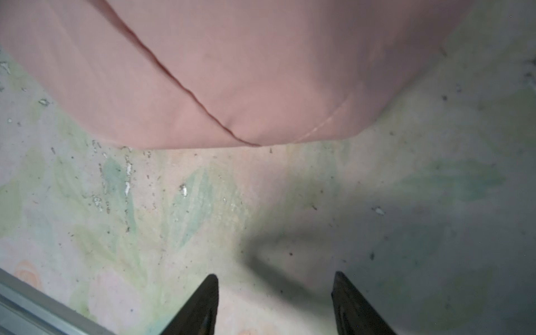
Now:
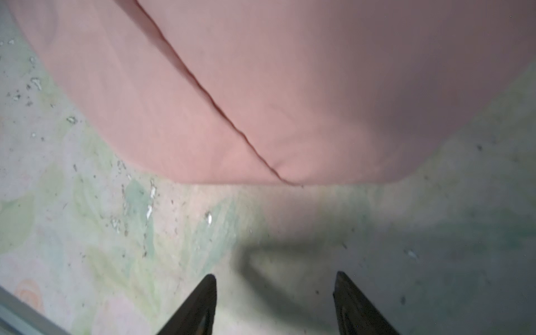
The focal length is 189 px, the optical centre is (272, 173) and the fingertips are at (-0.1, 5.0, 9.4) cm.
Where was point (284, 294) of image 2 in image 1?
[259, 257]
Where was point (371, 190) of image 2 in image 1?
[337, 150]
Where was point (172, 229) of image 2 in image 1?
[151, 203]
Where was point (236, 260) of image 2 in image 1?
[213, 228]
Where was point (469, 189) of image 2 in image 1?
[434, 141]
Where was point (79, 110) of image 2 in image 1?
[45, 89]
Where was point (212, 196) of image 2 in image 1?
[185, 168]
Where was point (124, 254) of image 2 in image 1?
[109, 230]
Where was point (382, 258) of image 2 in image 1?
[351, 217]
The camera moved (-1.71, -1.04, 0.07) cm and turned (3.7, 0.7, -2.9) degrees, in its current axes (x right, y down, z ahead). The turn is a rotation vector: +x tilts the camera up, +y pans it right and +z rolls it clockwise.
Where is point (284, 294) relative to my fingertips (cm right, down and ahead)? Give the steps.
Match in image 1: (259, 257)
Lens distortion: small
Without the rotation = (259, 257) rotated by (-3.7, -0.7, 2.9) degrees = (252, 271)
Parallax in x = 252 − 284 = -32 px
Pixels from centre = 252 − 272 = -20 px
Depth = (focal length × move right − pixels from centre × move ahead) / parallax = (189 × (-1.71) − (-20) × 0.07) / (-32) = (-323.19 − (-1.4)) / (-32) = -321.79 / (-32) = 10.1 cm
Right of the camera ≈ 0.6 cm
Down from the camera ≈ 6.0 cm
Offset = (right, down, depth) − fingertips = (0.6, 6.0, 10.1) − (-0.1, 5.0, 9.4) = (0.7, 1.0, 0.7) cm
If I closed now, would that point be between the fingertips? maybe
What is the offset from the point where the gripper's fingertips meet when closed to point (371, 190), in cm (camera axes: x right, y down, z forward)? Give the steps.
Match in image 1: (337, 150)
Lens distortion: small
Without the rotation = (337, 150) rotated by (-3.7, -0.7, 2.9) degrees = (335, 166)
Parallax in x = 335 − 371 = -36 px
Pixels from centre = 335 − 272 = 63 px
Depth = (focal length × move right − pixels from centre × move ahead) / parallax = (189 × (-1.71) − 63 × 0.07) / (-36) = (-323.19 − 4.41) / (-36) = -327.6 / (-36) = 9.1 cm
Right of the camera = (x − centre x) × depth / focal length = (371 − 272) × 9.1 / 189 = 4.8 cm
Down from the camera = (y − centre y) × depth / focal length = (190 − 173) × 9.1 / 189 = 0.8 cm
Offset = (right, down, depth) − fingertips = (4.8, 0.8, 9.1) − (-0.1, 5.0, 9.4) = (4.9, -4.2, -0.3) cm
If I closed now, would that point be between the fingertips? no
